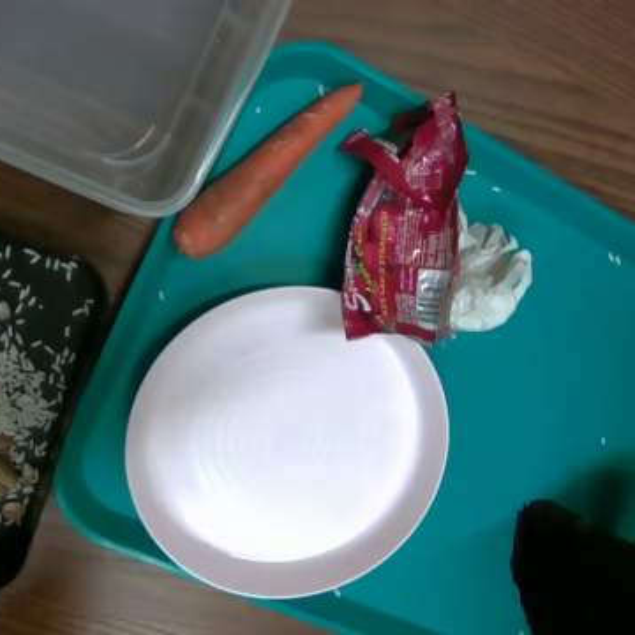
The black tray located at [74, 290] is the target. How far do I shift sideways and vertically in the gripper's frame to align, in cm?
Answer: left 9.1 centimeters; down 5.1 centimeters
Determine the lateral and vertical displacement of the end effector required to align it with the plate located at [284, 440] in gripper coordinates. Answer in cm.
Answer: right 2.5 centimeters; down 14.0 centimeters
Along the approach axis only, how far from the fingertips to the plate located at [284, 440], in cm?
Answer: approximately 20.1 centimeters
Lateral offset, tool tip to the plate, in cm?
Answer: right 2.5 centimeters
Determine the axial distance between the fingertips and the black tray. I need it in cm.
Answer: approximately 21.7 centimeters
